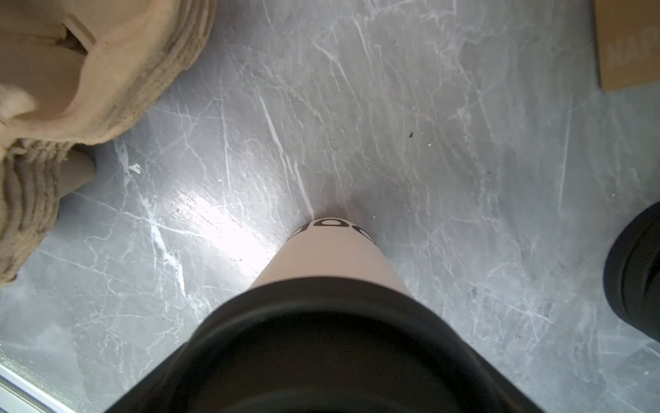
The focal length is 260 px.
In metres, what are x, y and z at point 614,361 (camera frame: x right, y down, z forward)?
(0.197, 0.100, 0.185)

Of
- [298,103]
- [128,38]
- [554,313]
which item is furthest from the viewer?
[554,313]

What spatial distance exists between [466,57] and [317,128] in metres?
0.090

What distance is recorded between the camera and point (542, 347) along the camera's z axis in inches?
7.24

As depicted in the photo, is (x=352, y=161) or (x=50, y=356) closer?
(x=352, y=161)

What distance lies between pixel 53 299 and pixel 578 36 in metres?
0.370

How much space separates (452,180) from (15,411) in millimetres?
383

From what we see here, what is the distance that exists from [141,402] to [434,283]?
0.529ft

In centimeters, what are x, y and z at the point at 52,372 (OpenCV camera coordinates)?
(-21.8, 12.2, 19.8)

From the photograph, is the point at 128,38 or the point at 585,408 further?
the point at 585,408

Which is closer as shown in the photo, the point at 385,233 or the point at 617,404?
the point at 385,233

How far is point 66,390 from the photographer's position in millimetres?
202

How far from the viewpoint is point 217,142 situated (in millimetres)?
158

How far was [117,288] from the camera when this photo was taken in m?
0.181

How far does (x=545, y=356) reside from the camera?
0.185 metres

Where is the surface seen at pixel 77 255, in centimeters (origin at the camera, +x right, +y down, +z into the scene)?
(-17.6, 3.2, 17.6)

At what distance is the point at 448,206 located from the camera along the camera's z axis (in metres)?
0.164

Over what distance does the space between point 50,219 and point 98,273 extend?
0.233ft

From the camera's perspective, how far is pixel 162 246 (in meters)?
0.173

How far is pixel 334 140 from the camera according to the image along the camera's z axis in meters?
0.156

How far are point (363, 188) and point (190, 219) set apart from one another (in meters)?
0.114

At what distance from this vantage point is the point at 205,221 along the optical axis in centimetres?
16.9

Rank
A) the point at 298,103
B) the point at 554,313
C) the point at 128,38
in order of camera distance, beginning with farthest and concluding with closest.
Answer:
the point at 554,313, the point at 298,103, the point at 128,38
